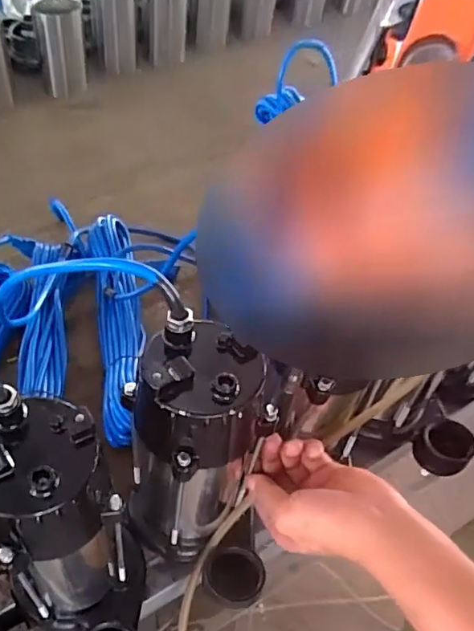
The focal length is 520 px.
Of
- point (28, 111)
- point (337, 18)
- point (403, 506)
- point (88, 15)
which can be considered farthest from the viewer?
point (337, 18)

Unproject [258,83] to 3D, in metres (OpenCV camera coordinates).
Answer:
(0.025, -0.439, 1.225)

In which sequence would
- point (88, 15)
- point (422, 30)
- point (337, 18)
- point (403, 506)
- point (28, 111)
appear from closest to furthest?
point (422, 30)
point (403, 506)
point (28, 111)
point (88, 15)
point (337, 18)

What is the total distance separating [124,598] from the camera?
0.401m

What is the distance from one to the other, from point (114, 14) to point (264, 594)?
1263 millimetres

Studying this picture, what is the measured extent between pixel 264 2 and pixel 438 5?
4.550ft

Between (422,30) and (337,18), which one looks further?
(337,18)

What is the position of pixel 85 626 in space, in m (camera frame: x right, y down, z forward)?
(-0.130, 0.272, 0.385)

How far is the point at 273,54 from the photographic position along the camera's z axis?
1316 mm

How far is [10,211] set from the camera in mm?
840

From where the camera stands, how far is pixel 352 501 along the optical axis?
370 mm

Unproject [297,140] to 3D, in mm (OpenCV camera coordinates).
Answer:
(77, -233, 872)

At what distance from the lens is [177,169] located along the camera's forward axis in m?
0.955

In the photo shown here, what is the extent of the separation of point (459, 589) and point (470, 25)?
0.958 feet

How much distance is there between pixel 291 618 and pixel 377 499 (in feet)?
3.215

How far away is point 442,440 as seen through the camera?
22.56 inches

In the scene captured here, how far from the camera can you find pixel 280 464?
1.388 feet

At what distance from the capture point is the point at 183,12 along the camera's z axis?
1265 mm

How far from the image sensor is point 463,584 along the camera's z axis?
32.1cm

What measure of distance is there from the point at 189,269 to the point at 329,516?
47.6 centimetres

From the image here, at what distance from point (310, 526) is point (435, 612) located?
0.093 metres

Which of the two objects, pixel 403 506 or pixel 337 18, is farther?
pixel 337 18

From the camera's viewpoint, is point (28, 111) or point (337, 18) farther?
point (337, 18)
